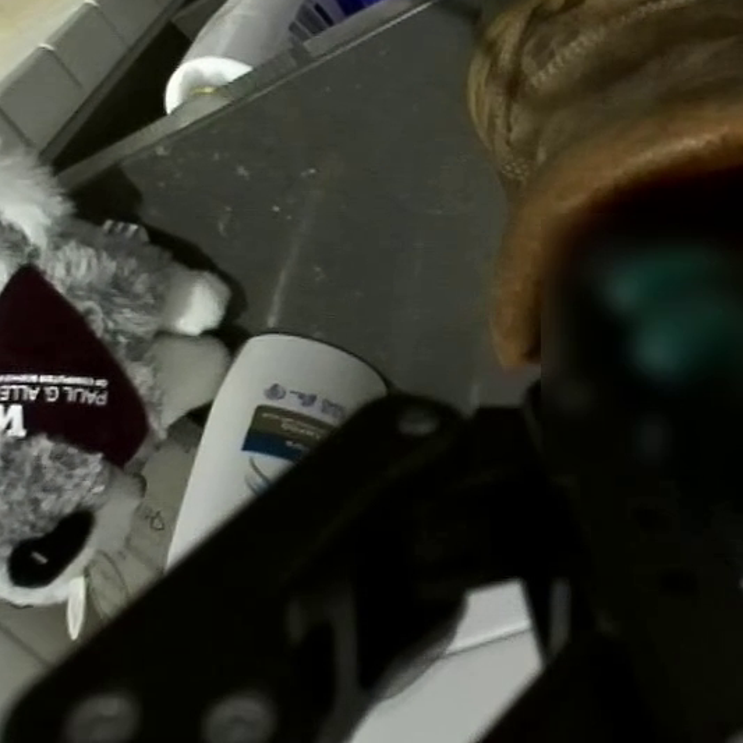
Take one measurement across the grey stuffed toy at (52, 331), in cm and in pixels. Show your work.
Actual span ≈ 15.5 cm
Endpoints: (50, 171), (56, 602)
Span in pixels = √((56 - 50)² + (602 - 171)²) = 431 px
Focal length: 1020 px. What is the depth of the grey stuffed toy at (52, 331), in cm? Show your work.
Depth = focal length × actual span / span in pixels = 1020 × 15.5 / 431 = 36.7 cm
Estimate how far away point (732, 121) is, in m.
0.201
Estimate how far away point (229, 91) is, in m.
0.419
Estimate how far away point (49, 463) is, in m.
0.369
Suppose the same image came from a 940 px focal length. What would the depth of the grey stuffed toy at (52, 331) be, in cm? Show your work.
Depth = focal length × actual span / span in pixels = 940 × 15.5 / 431 = 33.8 cm
